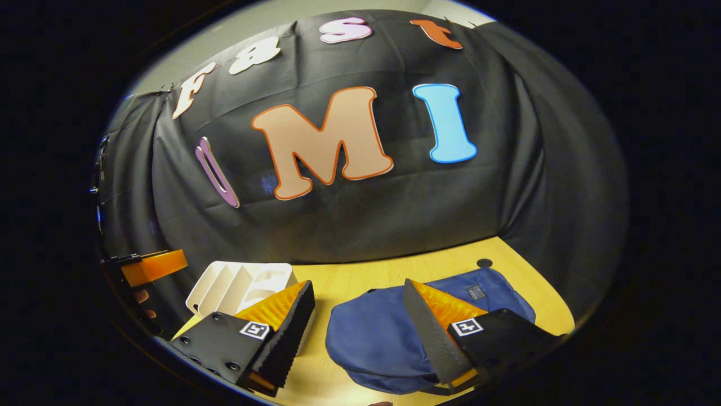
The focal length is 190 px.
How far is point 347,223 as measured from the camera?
51.3cm

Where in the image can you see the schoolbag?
[377,338]

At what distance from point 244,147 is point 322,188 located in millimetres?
284

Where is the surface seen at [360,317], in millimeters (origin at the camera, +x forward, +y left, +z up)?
(292, -1, -244)

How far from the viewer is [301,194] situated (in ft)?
1.583

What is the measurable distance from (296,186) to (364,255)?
317mm

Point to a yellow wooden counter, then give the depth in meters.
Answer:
(394, 270), 0.484 meters

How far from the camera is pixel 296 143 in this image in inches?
16.91

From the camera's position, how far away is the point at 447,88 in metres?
0.359

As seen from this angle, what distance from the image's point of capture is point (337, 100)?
1.288 feet

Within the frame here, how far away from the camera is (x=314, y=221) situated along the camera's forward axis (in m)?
0.517

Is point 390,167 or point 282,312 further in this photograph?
point 390,167

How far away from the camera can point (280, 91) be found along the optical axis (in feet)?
1.165

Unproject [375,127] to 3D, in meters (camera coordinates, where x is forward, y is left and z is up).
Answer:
(0.426, -0.041, 0.239)

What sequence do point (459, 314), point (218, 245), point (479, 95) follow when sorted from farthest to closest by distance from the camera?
1. point (218, 245)
2. point (479, 95)
3. point (459, 314)

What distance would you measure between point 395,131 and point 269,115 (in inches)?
13.75

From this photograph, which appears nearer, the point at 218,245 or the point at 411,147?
the point at 411,147

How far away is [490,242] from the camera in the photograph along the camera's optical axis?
47.0 cm

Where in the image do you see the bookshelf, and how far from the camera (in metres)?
(242, 285), 0.362 metres

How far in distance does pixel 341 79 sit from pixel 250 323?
21.45 inches
